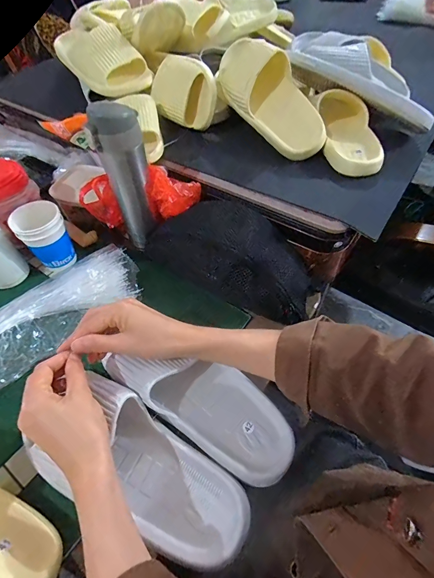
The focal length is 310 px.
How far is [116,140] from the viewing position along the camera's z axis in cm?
42.1

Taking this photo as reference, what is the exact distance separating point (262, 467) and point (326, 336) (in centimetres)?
15.3

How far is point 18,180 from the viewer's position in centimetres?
51.6

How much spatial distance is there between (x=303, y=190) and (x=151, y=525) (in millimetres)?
495

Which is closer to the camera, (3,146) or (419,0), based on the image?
(3,146)

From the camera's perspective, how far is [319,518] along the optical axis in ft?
0.944

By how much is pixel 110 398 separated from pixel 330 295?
1.140 meters

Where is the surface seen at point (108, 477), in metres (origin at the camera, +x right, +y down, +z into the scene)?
(-0.093, 0.162, 0.269)

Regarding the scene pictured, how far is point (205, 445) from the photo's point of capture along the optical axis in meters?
0.340

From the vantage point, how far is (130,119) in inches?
16.18

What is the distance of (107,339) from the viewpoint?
0.332 metres

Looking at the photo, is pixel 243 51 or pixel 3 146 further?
pixel 3 146

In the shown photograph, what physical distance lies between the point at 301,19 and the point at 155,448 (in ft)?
5.716

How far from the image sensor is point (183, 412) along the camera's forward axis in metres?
0.360

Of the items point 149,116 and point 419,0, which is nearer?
point 149,116

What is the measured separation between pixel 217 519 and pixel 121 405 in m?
0.144

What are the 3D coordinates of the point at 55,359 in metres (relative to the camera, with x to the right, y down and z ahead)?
(-0.171, 0.075, 0.332)

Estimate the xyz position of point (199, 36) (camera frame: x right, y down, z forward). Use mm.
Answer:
(-36, -522, 647)

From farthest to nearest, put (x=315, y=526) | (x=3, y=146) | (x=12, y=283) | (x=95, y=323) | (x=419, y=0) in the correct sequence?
(x=419, y=0) → (x=3, y=146) → (x=12, y=283) → (x=95, y=323) → (x=315, y=526)

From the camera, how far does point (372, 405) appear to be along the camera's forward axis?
11.79 inches

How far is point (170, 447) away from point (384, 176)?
49.5 cm

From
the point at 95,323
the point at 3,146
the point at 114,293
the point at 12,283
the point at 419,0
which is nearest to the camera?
the point at 95,323

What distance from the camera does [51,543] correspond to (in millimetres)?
288
